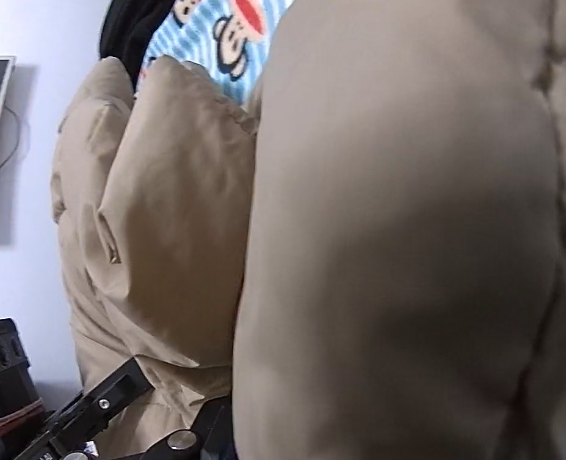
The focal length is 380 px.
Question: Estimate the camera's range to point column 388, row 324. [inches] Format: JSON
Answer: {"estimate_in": 1.8}

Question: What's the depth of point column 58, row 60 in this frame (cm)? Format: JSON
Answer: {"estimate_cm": 131.3}

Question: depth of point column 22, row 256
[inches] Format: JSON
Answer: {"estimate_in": 46.6}

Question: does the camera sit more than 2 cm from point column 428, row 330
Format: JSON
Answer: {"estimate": true}

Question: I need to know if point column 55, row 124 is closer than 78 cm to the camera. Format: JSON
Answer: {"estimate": false}

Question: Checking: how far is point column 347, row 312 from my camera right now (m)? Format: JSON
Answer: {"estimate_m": 0.048}

